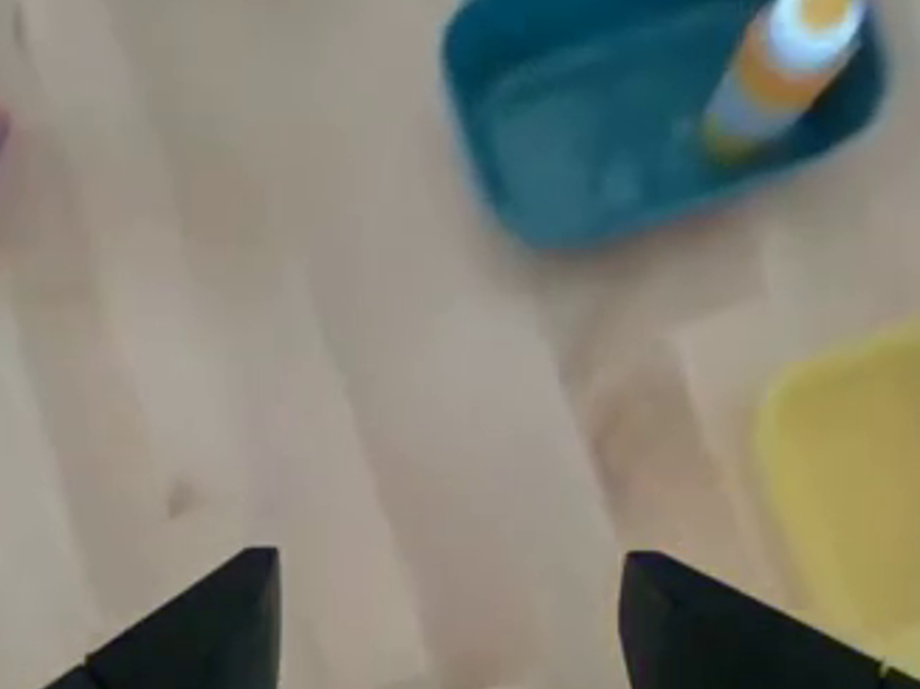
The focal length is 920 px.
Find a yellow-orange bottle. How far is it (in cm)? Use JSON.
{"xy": [802, 40], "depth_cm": 29.8}
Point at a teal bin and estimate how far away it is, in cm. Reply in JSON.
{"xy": [588, 46], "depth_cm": 40.0}
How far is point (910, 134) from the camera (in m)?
0.385
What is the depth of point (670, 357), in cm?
39.4
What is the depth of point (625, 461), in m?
0.394
